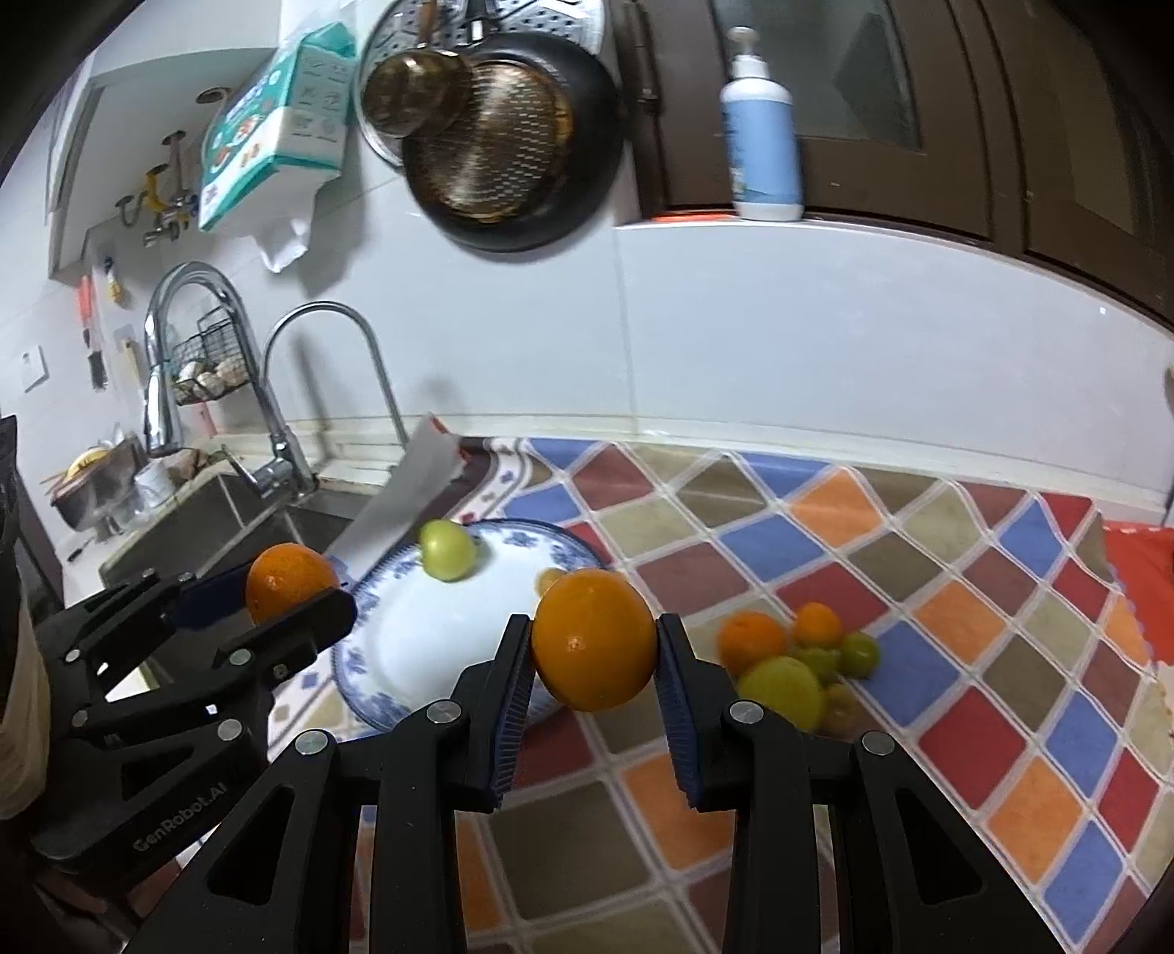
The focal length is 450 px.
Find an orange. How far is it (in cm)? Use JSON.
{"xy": [593, 634], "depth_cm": 9.8}
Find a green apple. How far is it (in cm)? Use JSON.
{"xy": [446, 544], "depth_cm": 34.2}
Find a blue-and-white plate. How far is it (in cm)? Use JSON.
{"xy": [417, 630], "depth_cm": 31.7}
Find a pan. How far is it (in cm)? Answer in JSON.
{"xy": [523, 166], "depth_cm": 29.0}
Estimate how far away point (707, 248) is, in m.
0.324
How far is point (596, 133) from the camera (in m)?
0.270
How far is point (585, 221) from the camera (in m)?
0.343
